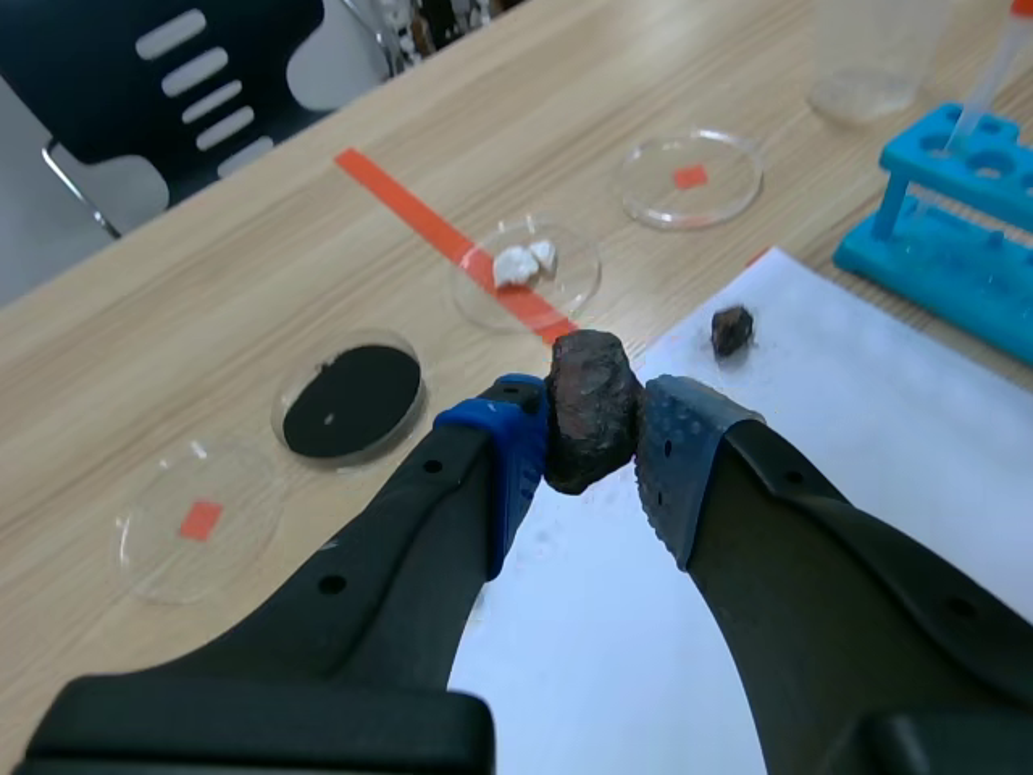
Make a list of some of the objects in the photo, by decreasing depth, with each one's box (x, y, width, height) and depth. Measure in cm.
black chair: [0, 0, 324, 237]; 95.0 cm
orange tape strip: [675, 165, 34, 26]; 40.8 cm
clear petri dish: [617, 129, 146, 100]; 40.6 cm
clear plastic cup: [809, 0, 142, 123]; 38.1 cm
white chunk: [529, 241, 28, 33]; 38.0 cm
white chunk: [492, 245, 47, 44]; 37.7 cm
clear petri dish: [450, 215, 152, 116]; 37.2 cm
orange tape strip: [336, 149, 240, 197]; 37.1 cm
clear petri dish: [271, 329, 155, 139]; 35.4 cm
black powder: [282, 346, 139, 113]; 35.4 cm
clear petri dish: [118, 441, 166, 163]; 33.2 cm
orange tape strip: [179, 501, 44, 41]; 33.1 cm
blue test tube rack: [834, 105, 199, 258]; 30.8 cm
white paper sheet: [450, 250, 583, 525]; 25.7 cm

